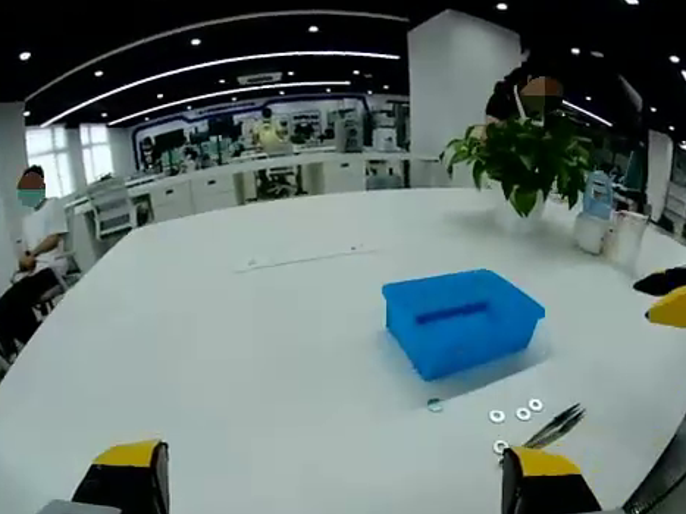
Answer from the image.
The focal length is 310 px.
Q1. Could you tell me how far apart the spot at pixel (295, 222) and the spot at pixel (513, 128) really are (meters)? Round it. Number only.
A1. 0.62

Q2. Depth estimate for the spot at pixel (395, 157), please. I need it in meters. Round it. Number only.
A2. 3.03

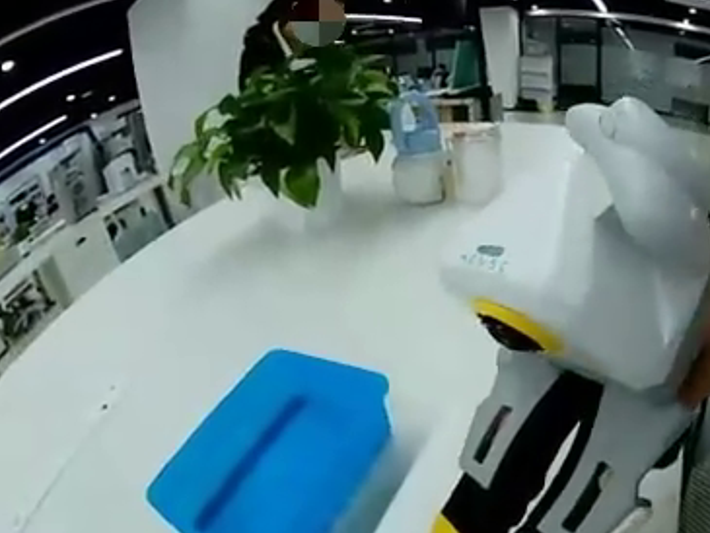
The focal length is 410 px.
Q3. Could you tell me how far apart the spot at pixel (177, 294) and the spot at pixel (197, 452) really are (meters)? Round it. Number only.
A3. 0.44

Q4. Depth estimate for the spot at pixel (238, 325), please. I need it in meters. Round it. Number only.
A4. 0.51

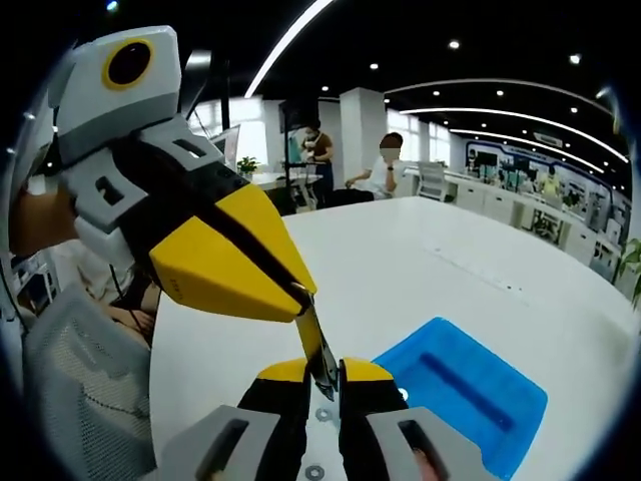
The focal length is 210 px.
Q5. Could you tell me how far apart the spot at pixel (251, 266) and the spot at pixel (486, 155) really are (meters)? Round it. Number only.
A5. 5.45

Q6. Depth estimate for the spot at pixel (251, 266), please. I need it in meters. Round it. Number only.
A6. 0.06

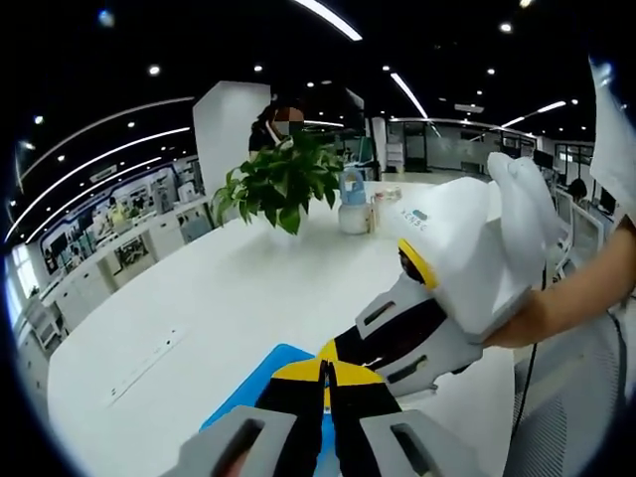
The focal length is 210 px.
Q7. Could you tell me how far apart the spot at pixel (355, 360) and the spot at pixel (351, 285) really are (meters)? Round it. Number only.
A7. 0.30

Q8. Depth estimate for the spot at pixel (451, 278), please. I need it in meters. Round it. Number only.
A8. 0.07

